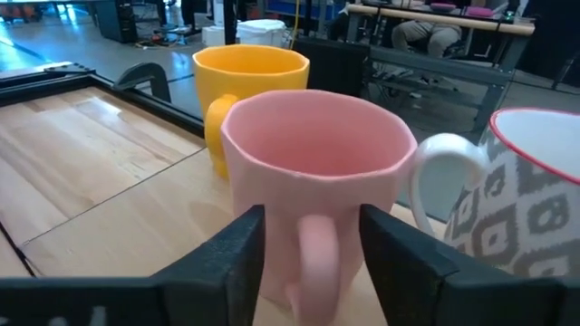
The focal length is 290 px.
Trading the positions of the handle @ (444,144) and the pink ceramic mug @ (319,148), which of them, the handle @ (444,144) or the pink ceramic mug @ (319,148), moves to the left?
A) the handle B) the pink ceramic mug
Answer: A)
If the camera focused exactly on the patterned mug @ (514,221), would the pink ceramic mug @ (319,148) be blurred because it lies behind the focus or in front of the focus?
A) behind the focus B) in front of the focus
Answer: A)
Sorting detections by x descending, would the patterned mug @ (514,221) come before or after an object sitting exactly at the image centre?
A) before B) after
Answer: A)
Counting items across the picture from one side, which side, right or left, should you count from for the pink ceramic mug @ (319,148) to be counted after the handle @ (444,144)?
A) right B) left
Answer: A)
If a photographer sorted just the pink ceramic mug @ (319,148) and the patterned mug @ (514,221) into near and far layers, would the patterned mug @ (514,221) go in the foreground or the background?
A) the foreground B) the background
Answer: A)
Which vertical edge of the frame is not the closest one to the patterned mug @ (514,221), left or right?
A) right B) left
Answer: B)
